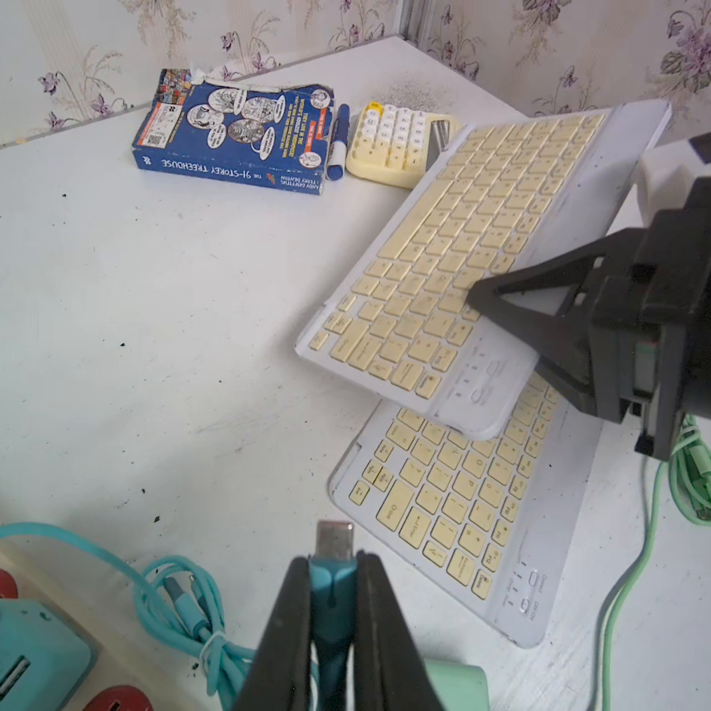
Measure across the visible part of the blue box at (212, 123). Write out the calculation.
Actual span ≈ 19.7 cm
Edges: (147, 114), (330, 141)
Apparent span = √((330 − 147)² + (141 − 114)²) = 185 px
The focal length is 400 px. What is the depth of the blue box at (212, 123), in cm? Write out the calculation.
Distance from the camera = focal length × actual span / apparent span = 400 × 19.7 / 185 = 42.6 cm
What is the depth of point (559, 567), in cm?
25.3
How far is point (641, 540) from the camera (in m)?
0.27
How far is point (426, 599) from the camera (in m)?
0.24
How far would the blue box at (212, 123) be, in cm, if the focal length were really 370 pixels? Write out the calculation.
Distance from the camera = focal length × actual span / apparent span = 370 × 19.7 / 185 = 39.4 cm
